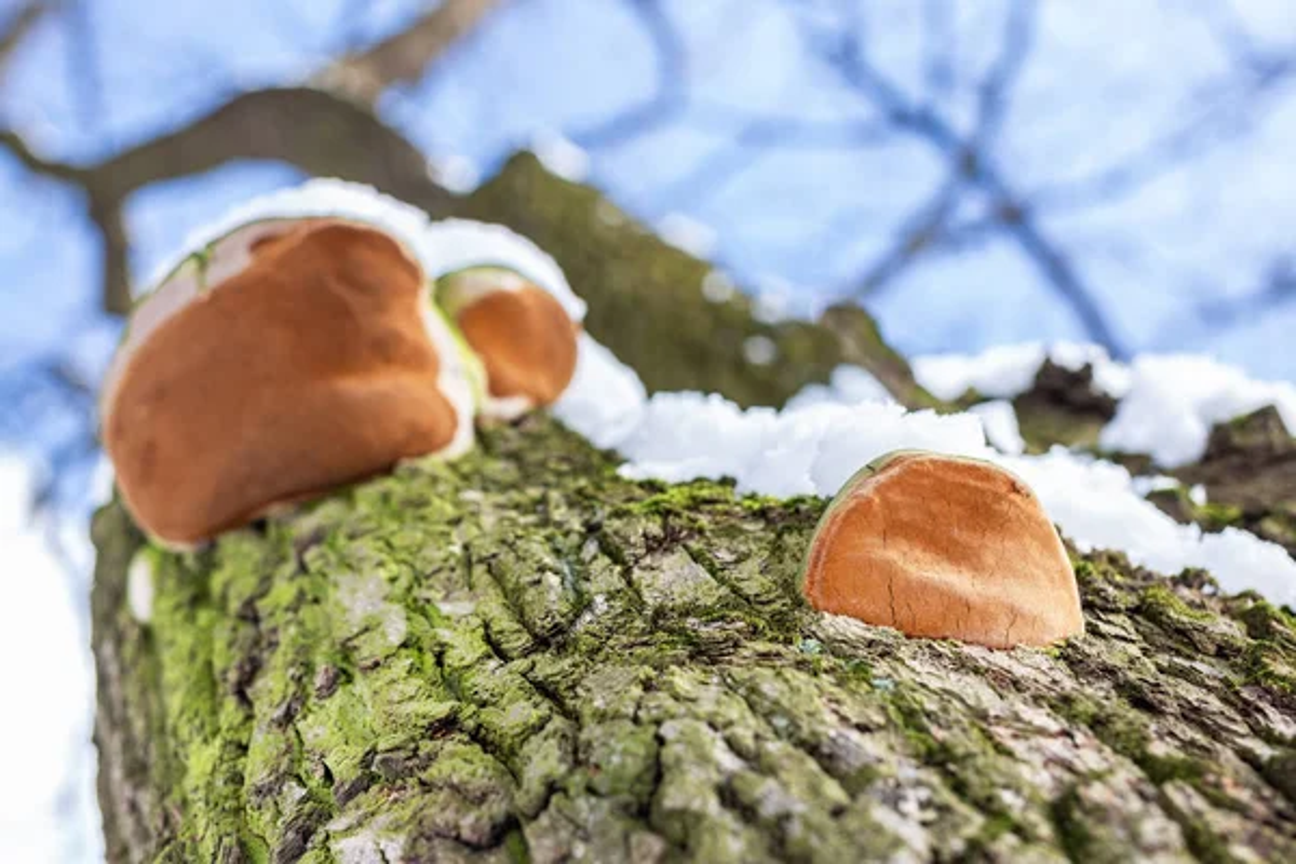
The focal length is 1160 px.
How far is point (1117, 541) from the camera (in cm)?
38.1
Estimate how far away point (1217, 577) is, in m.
0.37
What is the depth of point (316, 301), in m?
0.40
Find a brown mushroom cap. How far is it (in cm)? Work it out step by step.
Location: (275, 379)
Edges: (119, 474), (426, 292)
Size in pixels = sqrt((426 - 119)^2 + (474 - 292)^2) = 357 px
Actual size ≈ 12.5 cm
Depth = focal length * actual size / size in pixels = 1160 * 12.5 / 357 = 40.6 cm
